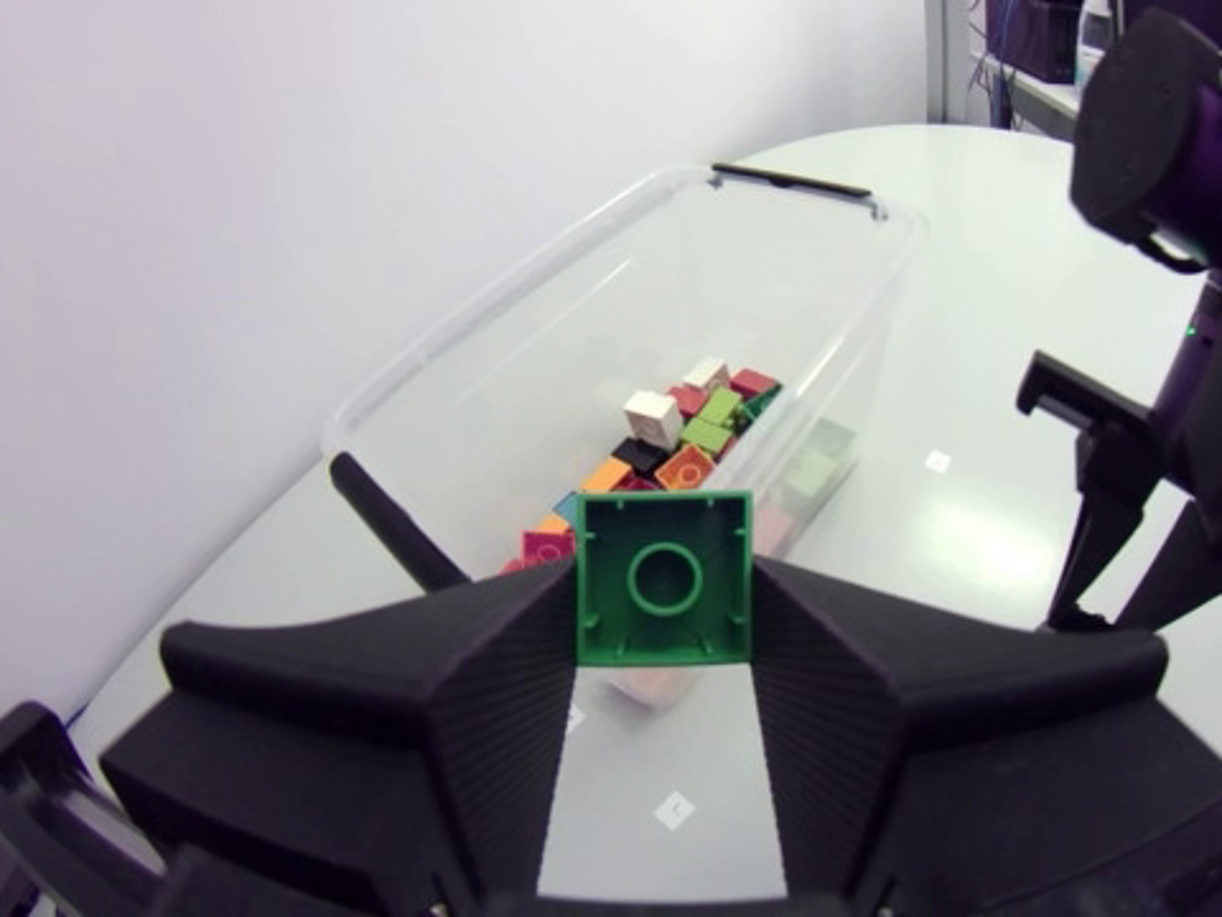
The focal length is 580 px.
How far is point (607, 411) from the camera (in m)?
0.379
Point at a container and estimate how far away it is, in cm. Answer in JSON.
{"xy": [510, 304], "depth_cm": 29.6}
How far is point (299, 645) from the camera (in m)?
0.045
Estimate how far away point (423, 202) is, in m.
0.503
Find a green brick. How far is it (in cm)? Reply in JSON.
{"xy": [668, 584], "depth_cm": 10.1}
